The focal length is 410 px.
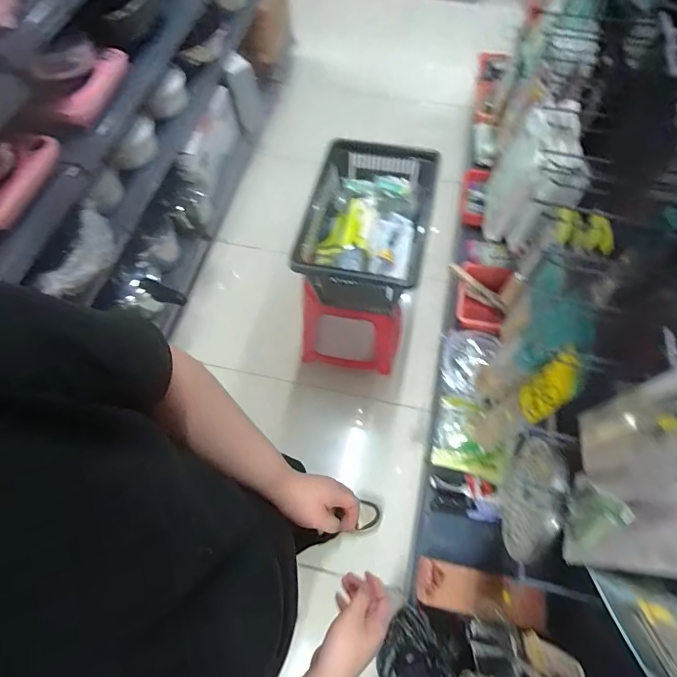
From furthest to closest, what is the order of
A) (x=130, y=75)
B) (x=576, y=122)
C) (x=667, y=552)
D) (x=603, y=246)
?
(x=130, y=75)
(x=576, y=122)
(x=603, y=246)
(x=667, y=552)

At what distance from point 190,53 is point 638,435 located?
1.74 metres

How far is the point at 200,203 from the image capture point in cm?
159.4

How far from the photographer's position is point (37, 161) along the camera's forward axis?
0.97m

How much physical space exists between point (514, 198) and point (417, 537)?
3.301ft

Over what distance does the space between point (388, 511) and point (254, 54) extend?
231.4cm

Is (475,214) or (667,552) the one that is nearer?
(667,552)

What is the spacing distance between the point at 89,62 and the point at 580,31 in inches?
51.55

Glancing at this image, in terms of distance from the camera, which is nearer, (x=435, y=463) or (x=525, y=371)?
(x=525, y=371)

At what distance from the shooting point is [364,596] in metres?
0.52

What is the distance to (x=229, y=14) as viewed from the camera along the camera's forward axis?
5.421ft

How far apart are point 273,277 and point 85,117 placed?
0.97 meters

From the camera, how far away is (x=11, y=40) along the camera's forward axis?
0.92 m

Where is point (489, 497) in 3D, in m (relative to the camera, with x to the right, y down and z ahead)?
(0.453, 0.477, 1.238)

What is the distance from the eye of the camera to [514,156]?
3.788ft

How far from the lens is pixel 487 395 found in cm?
111.0

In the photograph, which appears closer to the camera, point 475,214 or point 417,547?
point 417,547

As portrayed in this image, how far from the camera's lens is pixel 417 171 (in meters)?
1.20

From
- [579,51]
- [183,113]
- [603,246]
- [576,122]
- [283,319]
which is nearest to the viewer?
[603,246]

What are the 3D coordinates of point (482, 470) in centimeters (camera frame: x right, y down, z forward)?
(43.4, 39.9, 124.4)

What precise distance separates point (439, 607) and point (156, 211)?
151.4cm

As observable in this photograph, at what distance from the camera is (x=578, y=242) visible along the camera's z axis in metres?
0.83

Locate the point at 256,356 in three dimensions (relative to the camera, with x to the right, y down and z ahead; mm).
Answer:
(-376, 85, 1904)
